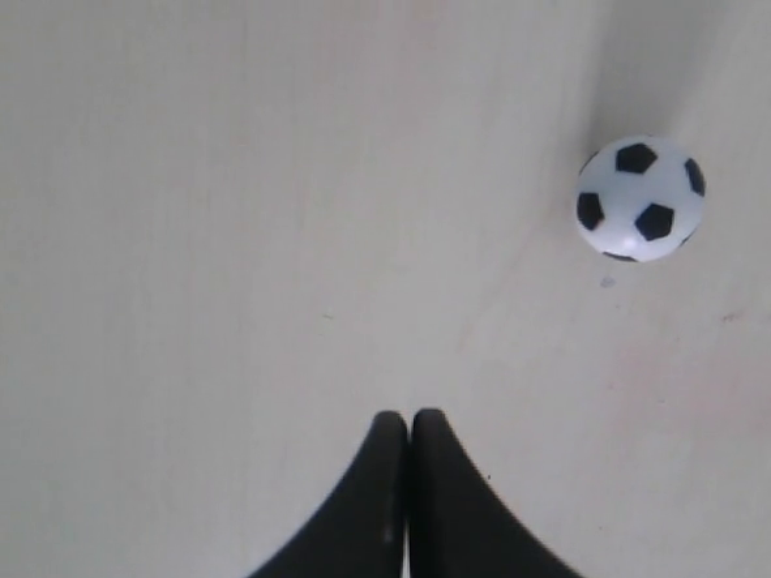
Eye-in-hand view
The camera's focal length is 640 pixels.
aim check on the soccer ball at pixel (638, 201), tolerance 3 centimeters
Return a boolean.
false
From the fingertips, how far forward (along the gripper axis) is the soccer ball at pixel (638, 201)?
Depth-wise, along the approach, the soccer ball at pixel (638, 201) lies in front of the fingers by 6.4 centimeters.
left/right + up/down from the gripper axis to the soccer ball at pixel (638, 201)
The sideways and vertical offset from the gripper's axis to the soccer ball at pixel (638, 201) is 5.9 centimeters right and 3.4 centimeters up.
